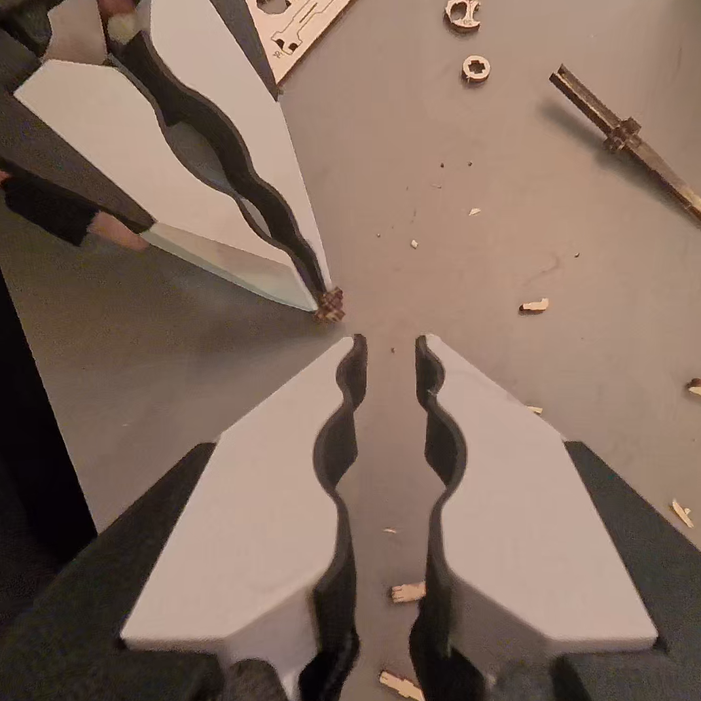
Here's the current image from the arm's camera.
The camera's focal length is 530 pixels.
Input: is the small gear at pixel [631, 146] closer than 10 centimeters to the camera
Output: No.
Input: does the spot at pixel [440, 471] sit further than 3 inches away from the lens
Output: Yes.
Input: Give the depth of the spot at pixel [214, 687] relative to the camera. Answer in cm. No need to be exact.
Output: It's 6 centimeters away.
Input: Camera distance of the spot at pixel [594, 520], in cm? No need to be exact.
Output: Roughly 7 centimeters.
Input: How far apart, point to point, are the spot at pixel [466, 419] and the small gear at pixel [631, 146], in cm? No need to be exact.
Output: The distance is about 18 centimeters.
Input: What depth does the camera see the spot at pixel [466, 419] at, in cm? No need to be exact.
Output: The depth is 10 centimeters.
